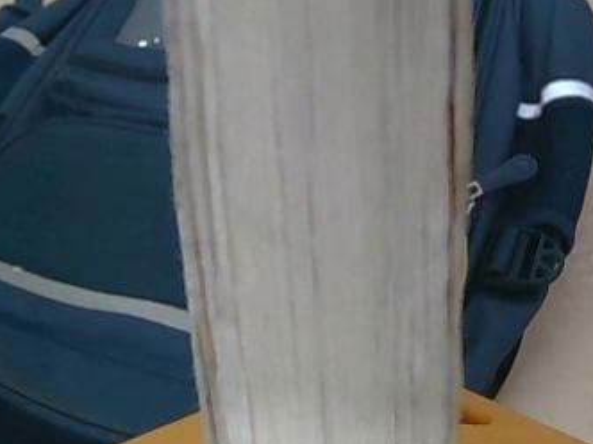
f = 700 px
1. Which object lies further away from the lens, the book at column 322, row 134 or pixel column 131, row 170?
pixel column 131, row 170
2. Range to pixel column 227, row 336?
52 mm
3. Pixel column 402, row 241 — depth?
49 mm
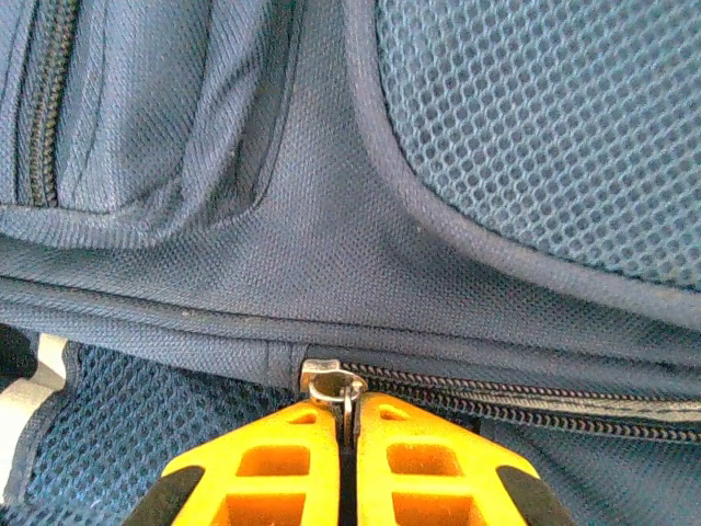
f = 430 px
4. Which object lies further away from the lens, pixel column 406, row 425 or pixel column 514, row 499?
pixel column 406, row 425
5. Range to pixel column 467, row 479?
60 mm
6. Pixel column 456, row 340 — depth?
109 mm
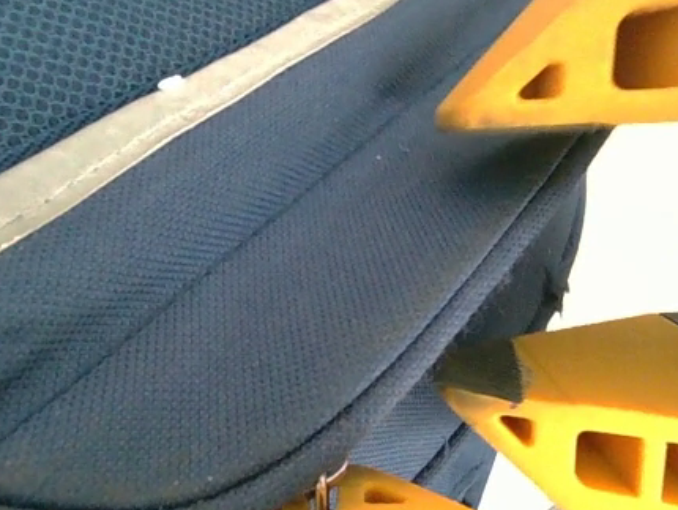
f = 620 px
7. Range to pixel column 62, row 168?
87 mm
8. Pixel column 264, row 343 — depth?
80 mm
